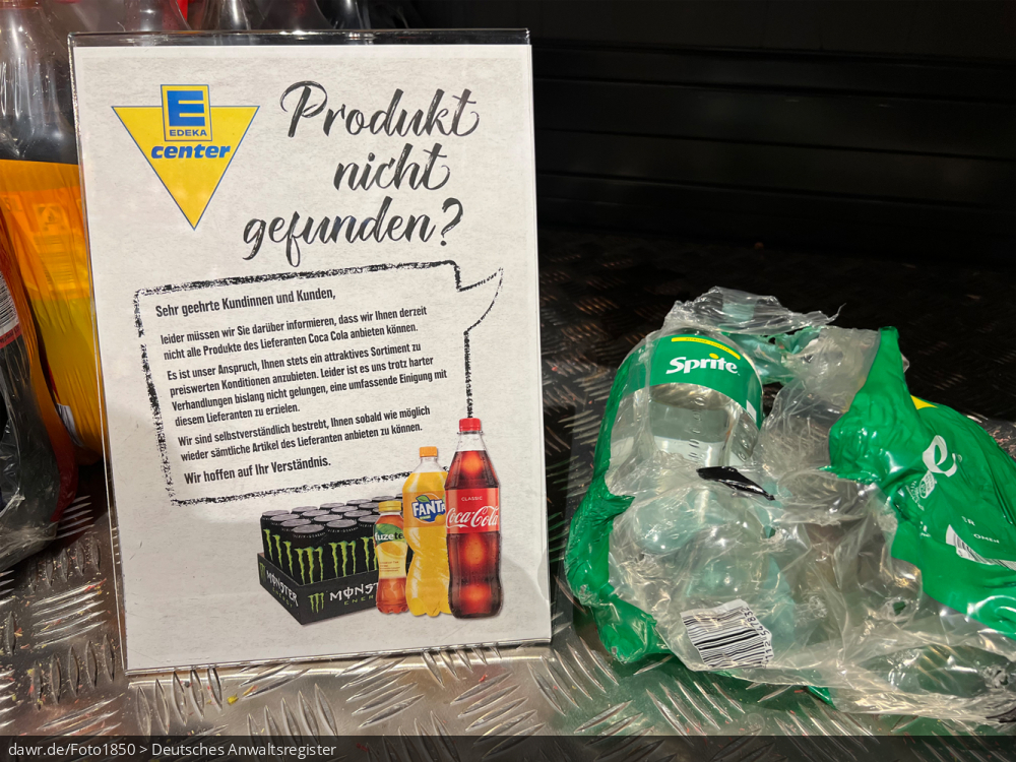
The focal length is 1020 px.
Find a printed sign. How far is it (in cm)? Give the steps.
Pixel: (317, 342)
Edge pixels: (287, 38), (347, 652)
Apparent size = sqrt((347 - 287)**2 + (652 - 38)**2) = 617 px
Physical size ~ 29.2 cm
Distance = focal length * physical size / apparent size = 1020 * 29.2 / 617 = 48.3 cm
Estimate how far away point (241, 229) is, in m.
0.468
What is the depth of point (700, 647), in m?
0.484
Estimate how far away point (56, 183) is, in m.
0.568
